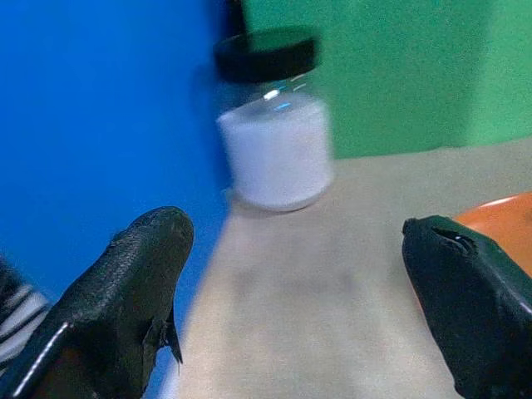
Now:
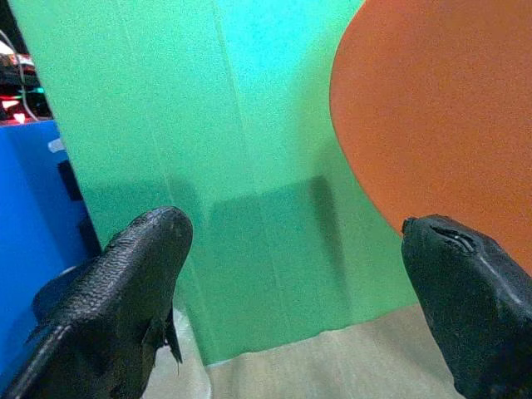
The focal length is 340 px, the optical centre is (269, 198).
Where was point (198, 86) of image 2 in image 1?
out of view
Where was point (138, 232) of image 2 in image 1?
on the gripper
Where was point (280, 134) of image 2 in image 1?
out of view
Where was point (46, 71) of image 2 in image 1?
out of view
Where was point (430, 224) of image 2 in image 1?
on the gripper
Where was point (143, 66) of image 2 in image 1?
out of view
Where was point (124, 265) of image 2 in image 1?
on the gripper
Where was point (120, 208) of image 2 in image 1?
out of view
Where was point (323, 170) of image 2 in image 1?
out of view
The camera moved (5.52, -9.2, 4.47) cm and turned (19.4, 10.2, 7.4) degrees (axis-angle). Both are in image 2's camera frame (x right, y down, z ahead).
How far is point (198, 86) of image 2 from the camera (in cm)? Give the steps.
Same point in image 1: out of view, so can't triangulate
Depth by eye ~ 31.0 cm
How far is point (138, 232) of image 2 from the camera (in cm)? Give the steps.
Same point in image 1: it moves with the camera, so can't triangulate
Depth by eye ~ 7.8 cm
